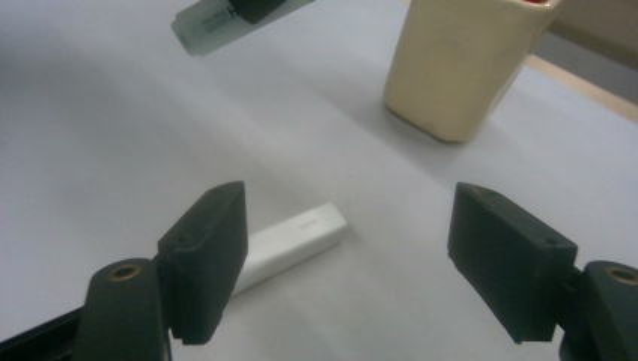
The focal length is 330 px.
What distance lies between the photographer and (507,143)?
0.281 meters

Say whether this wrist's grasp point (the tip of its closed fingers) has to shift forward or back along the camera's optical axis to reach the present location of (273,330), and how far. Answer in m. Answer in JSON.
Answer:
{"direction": "forward", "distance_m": 0.048}

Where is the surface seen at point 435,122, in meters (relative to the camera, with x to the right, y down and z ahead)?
(0.092, -0.045, 0.257)

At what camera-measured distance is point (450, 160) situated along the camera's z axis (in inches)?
10.13

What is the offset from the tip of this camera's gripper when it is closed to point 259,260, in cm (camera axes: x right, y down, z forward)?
(-3.8, 3.3, 4.8)

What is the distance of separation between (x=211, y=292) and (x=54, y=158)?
201mm

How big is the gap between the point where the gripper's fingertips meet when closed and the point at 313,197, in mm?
104

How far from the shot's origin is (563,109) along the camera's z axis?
329mm

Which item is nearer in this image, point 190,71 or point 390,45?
point 190,71

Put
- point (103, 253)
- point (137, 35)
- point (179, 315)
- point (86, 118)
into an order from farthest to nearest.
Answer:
point (137, 35), point (86, 118), point (103, 253), point (179, 315)

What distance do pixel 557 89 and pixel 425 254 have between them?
0.952 ft

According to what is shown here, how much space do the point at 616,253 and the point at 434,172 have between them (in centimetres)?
13.0

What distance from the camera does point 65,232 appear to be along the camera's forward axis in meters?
0.178

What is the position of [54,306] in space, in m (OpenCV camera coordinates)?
(-0.125, 0.060, 0.154)

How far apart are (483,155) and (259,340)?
21.9 centimetres

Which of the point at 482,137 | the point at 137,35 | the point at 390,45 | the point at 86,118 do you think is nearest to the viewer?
the point at 86,118

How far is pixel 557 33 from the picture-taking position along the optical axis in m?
1.356

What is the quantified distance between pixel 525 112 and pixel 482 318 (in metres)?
0.229

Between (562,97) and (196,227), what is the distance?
1.334 ft

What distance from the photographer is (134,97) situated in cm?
25.5

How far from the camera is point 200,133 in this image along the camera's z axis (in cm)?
24.0

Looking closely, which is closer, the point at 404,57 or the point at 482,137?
the point at 404,57

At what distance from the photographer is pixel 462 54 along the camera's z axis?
0.213 metres

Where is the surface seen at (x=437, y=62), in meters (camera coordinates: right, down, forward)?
(0.083, -0.082, 0.227)

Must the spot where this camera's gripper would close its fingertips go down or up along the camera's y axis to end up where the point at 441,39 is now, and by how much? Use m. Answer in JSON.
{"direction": "up", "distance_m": 0.100}

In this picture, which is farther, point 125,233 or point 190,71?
point 190,71

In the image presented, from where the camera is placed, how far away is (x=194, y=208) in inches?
3.35
